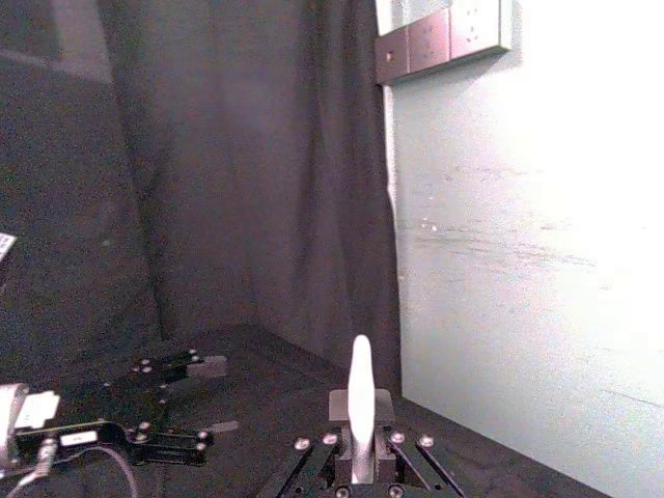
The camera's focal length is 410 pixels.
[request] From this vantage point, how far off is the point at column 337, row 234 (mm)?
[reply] 881 millimeters
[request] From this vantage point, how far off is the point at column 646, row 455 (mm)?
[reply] 594 millimeters
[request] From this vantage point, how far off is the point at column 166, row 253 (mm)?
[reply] 767 millimeters
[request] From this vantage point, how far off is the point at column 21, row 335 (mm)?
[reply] 657 millimeters
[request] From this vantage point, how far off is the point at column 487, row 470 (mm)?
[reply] 386 millimeters
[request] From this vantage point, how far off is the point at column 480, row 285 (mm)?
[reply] 760 millimeters
